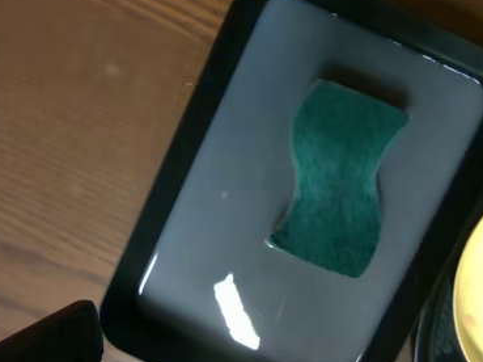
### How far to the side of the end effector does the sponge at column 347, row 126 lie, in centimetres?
3.0 cm to the right.

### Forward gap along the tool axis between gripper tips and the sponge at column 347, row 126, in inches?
7.1 in.

